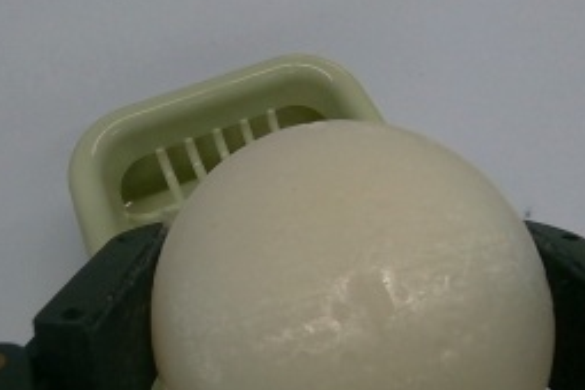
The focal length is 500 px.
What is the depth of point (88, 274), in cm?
7.7
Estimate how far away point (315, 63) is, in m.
0.146
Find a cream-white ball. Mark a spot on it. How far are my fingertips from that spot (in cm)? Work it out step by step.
Where the fingertips would meet: at (331, 258), depth: about 11.4 cm
Cream-white ball: at (354, 306), depth: about 6.8 cm
Forward = object depth - fingertip depth = 6.8 - 11.4 = -4.6 cm
Right of the fingertips: about -0.1 cm
Down from the fingertips: about 0.4 cm
Total distance = sqrt(forward^2 + right^2 + down^2) = sqrt((-4.6)^2 + (-0.1)^2 + 0.4^2) = 4.6 cm
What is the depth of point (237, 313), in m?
0.070
